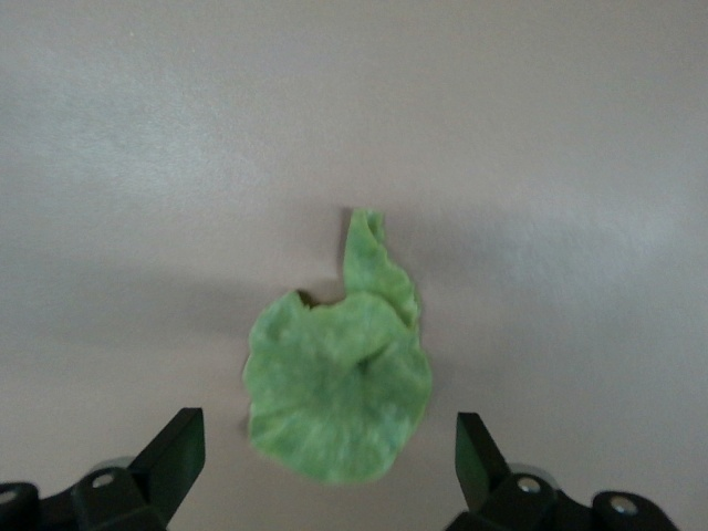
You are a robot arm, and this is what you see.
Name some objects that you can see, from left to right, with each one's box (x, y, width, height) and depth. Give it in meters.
- green leaf: [243, 292, 188, 191], 0.239 m
- green leaf: [343, 209, 77, 120], 0.221 m

